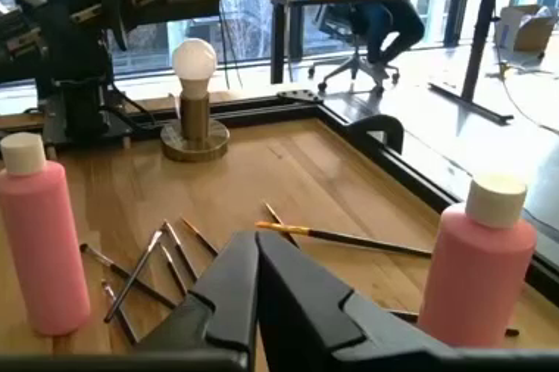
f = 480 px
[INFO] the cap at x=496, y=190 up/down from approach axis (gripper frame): down 44 millimeters
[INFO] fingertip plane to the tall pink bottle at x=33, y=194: 197 millimeters
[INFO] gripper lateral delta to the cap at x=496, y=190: right 136 millimeters
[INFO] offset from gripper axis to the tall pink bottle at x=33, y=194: left 135 millimeters; down 75 millimeters
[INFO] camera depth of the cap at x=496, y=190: 249 millimeters
